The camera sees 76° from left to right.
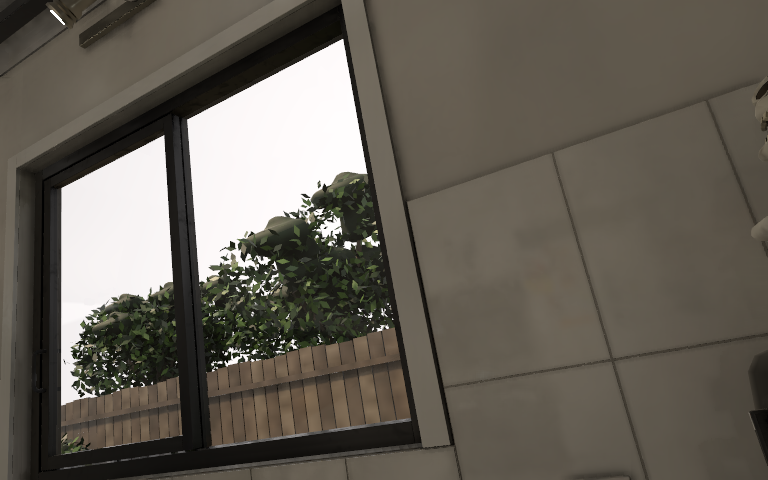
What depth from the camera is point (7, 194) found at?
55.53 inches

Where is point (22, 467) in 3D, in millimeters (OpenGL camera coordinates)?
(-897, -565, -1226)

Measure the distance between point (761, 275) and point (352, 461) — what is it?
62.3 cm

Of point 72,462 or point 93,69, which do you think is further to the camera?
point 93,69

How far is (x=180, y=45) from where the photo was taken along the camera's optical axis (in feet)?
3.866

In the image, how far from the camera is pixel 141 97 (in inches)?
47.41

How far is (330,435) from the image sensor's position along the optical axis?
2.854ft

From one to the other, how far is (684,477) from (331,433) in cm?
53.4

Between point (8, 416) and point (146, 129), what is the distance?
794 millimetres

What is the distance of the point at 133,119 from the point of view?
4.204 ft

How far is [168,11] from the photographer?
122.2cm

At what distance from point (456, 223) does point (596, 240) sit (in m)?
0.205

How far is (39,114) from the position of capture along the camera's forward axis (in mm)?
1423

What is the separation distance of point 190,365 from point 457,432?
24.65 inches

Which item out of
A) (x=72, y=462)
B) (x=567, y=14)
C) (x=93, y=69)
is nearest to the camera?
(x=567, y=14)

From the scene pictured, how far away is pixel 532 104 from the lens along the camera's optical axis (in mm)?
759

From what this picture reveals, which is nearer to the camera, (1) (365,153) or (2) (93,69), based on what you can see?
(1) (365,153)

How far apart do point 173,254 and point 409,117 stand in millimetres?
646

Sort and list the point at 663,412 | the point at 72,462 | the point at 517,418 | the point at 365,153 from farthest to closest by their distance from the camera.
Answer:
the point at 72,462
the point at 365,153
the point at 517,418
the point at 663,412

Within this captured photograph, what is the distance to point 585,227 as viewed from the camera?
688 mm

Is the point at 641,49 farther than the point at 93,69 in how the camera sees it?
No

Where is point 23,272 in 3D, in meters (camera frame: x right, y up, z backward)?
(-0.987, -0.089, -1.353)

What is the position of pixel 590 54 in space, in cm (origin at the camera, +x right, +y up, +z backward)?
(30.6, 27.5, -73.1)
